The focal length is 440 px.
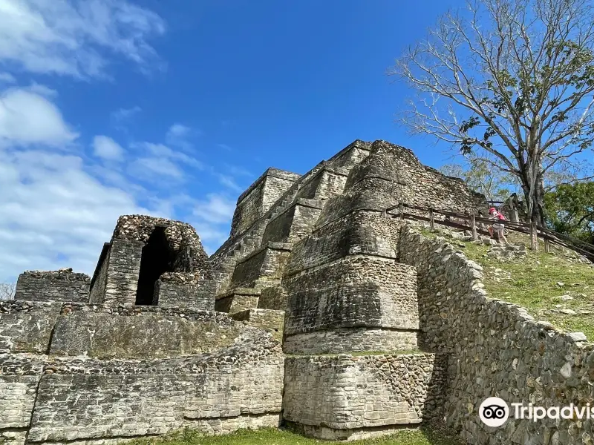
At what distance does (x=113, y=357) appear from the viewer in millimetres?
8839

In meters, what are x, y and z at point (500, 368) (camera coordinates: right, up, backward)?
(3.33, -2.39, -7.13)

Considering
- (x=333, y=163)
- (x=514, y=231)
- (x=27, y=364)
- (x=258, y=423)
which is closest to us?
(x=27, y=364)

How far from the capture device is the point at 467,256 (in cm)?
990

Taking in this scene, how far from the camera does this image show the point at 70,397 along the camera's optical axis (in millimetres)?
8040

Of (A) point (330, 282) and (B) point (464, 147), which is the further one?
(B) point (464, 147)

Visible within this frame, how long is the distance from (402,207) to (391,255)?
1.83 metres

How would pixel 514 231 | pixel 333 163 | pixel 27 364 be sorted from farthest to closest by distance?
pixel 333 163 → pixel 514 231 → pixel 27 364

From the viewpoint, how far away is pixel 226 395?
9211 mm

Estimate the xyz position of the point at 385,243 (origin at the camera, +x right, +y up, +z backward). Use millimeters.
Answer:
(2340, -558, -11552)

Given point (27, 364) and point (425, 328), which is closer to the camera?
point (27, 364)

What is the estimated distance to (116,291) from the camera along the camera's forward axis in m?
11.1

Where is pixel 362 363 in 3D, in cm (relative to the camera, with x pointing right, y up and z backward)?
(131, -281, -873)

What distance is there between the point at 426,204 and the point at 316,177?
465 cm

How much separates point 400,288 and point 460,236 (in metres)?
2.93

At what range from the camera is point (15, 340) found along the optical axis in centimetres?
843

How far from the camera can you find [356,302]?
9.77m

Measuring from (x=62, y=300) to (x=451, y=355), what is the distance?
868cm

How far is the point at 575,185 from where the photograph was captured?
23.6m

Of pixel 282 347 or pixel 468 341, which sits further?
pixel 282 347

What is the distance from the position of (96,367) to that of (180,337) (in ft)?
5.58

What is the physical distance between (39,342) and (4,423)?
4.86 feet

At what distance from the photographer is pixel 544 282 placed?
8603 millimetres
